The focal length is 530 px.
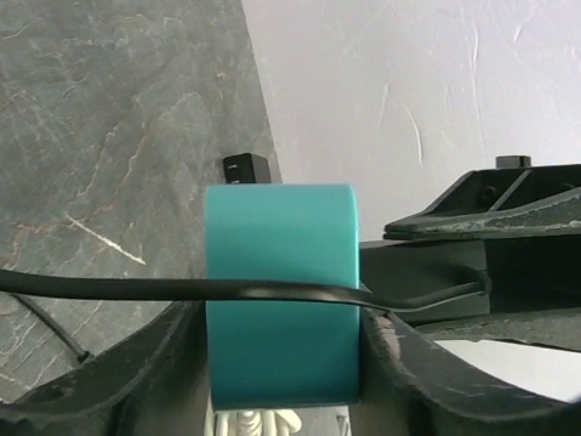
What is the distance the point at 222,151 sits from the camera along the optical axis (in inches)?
17.68

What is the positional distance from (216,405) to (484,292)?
0.330 feet

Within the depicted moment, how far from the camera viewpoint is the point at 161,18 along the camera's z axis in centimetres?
37.3

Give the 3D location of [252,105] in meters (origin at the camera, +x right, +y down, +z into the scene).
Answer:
(-0.040, -0.120, 0.561)

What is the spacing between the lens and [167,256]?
32.4 cm

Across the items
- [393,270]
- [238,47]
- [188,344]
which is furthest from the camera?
[238,47]

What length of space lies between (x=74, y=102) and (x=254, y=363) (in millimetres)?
199

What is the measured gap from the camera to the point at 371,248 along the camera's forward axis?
16.8cm

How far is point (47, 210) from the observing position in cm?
22.6

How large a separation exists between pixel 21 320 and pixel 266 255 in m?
0.138

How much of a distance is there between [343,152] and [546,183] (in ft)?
1.461

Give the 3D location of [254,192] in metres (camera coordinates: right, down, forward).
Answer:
(-0.008, -0.006, 0.116)

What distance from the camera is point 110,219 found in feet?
0.890

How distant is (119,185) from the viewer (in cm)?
28.5

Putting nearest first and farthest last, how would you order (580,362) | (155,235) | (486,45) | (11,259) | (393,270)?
(393,270) < (11,259) < (155,235) < (486,45) < (580,362)

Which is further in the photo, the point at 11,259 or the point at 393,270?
the point at 11,259

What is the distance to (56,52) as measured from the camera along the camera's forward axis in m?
0.251

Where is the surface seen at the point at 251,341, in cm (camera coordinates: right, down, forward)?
(-0.8, 2.6, 11.0)

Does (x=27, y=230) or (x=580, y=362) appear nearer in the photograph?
(x=27, y=230)

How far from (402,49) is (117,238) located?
1.457 ft

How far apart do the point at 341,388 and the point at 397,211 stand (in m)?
0.553

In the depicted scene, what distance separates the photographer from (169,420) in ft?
0.289

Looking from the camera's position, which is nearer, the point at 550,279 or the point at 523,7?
the point at 550,279
